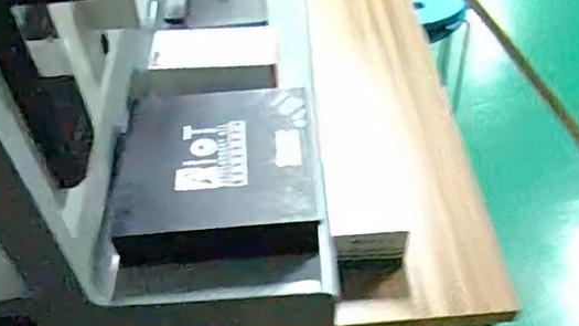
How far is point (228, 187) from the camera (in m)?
0.649
